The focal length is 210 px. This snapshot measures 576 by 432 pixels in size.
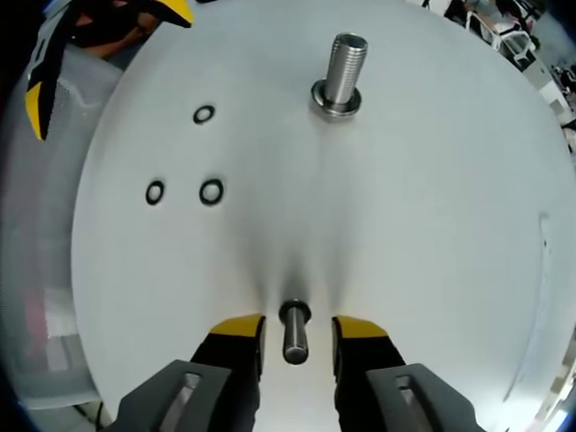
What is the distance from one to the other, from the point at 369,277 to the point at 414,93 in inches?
6.77

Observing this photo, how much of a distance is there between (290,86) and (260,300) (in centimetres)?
16.2

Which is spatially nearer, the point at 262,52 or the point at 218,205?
the point at 218,205

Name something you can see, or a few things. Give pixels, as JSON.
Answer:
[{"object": "small bolt", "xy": [296, 344]}]

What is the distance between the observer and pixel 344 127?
14.4 centimetres

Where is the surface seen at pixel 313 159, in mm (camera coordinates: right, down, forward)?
(17, -38, 140)

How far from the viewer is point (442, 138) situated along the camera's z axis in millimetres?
143

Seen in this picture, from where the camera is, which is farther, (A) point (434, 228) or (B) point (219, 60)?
(B) point (219, 60)

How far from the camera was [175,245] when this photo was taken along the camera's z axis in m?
0.132

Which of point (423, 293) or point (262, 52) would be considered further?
point (262, 52)

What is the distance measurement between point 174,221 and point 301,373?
138mm

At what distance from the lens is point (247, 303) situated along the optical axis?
12.5cm

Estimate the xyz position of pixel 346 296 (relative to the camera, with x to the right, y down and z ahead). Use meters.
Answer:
(0.037, 0.050, 0.124)

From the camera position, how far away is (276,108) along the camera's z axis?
14.8cm

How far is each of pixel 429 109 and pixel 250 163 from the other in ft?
0.556

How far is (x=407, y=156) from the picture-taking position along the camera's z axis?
0.458 ft

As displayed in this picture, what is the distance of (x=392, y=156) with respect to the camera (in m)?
0.140

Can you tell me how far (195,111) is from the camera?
15.1 centimetres
